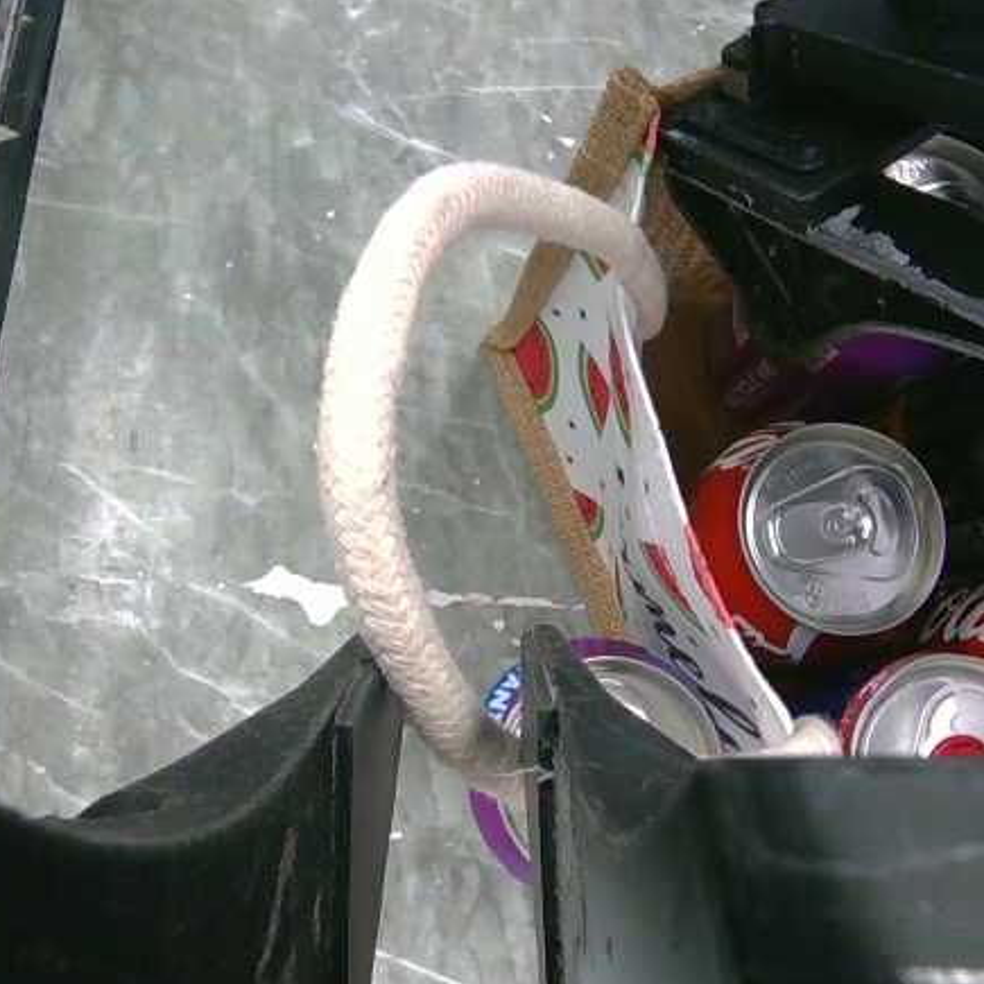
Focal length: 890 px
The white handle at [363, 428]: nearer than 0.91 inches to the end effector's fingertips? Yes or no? no
